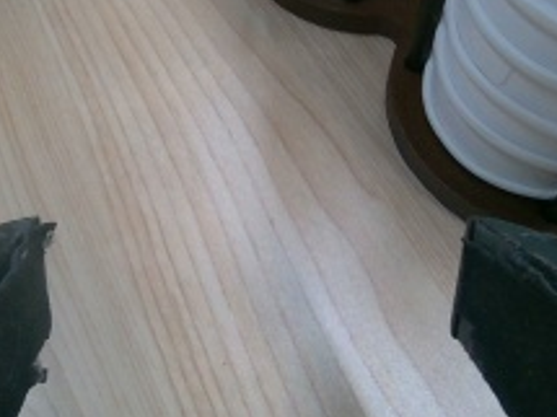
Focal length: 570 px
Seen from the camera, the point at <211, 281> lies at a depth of 17.5 cm.
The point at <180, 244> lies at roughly 18.0 cm from the camera.
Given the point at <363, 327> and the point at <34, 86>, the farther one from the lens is the point at <34, 86>.
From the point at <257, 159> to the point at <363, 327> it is 6.6 cm.
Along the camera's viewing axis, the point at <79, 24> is 22.3 cm out.
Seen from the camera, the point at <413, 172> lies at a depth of 19.0 cm.
